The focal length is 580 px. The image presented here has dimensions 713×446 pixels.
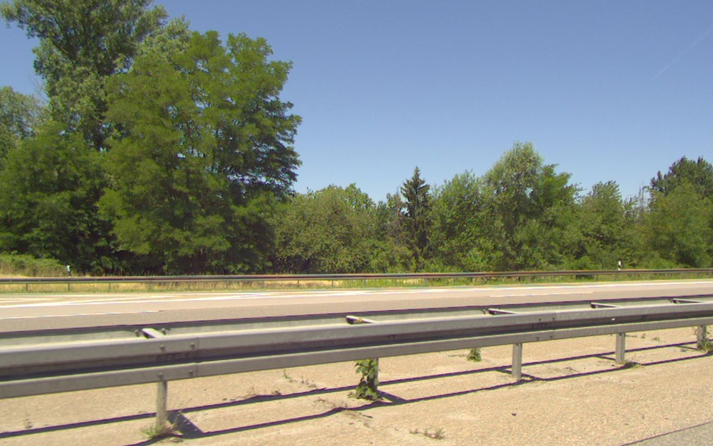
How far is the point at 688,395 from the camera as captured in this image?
19.1ft

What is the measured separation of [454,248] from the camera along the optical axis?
41.3 meters

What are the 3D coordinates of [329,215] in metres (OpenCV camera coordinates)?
(-3.44, -0.95, 73.37)

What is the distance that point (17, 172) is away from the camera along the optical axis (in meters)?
49.9

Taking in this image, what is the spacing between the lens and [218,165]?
136 feet

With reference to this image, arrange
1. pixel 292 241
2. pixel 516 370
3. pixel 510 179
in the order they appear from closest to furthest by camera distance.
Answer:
pixel 516 370, pixel 510 179, pixel 292 241

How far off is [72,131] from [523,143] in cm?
4150

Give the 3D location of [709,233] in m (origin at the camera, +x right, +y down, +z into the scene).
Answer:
(36.64, 1.06, 62.35)

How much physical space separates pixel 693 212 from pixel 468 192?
91.5ft

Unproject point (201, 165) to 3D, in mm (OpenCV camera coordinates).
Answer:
(-10206, -3573, 37241)

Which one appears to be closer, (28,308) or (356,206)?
(28,308)

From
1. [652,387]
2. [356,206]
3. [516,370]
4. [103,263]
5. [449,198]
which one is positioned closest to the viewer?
[652,387]

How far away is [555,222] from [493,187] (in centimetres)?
731

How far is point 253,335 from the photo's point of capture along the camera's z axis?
14.5 feet

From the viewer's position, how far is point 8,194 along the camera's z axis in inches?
2021

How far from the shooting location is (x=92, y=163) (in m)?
53.2

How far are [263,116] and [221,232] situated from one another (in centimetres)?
824

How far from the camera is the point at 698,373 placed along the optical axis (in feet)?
23.0

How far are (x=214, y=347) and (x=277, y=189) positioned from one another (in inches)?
1496

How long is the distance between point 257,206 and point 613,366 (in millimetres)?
33930

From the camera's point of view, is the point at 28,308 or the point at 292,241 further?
the point at 292,241

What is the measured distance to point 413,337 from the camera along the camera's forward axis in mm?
5348

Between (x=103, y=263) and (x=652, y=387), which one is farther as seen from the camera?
(x=103, y=263)
